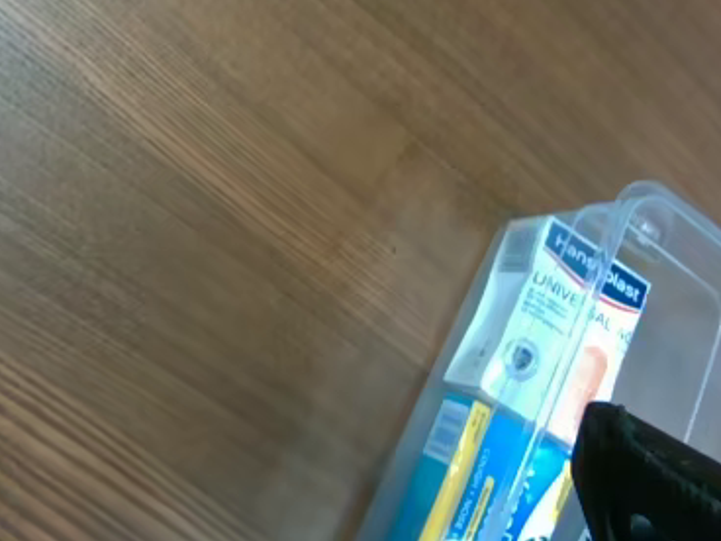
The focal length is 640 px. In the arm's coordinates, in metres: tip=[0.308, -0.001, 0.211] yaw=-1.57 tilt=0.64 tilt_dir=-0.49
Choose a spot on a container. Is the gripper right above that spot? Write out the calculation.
Container: pixel (625, 308)
Spot straight below the gripper: (112, 322)
Error right in the picture ≈ 0.275 m
Error up in the picture ≈ 0.006 m
Picture right, in the arm's axes = (cos(yaw), sin(yaw)) = (cos(-1.57), sin(-1.57)) = (0.001, -1.000)
Picture up, in the arm's axes = (-sin(yaw), cos(yaw)) = (1.000, 0.001)
Move = error right × picture right + error up × picture up = 0.275 × (0.001, -1.000) + 0.006 × (1.000, 0.001) = (0.006, -0.275) m
Goal = tip + move = (0.308, -0.001) + (0.006, -0.275) = (0.314, -0.276) m
Distance to move = √(0.006² + (-0.275)²) = 0.275 m
Lined up (within 0.02 m)? 0.275 ≥ 0.02, so no
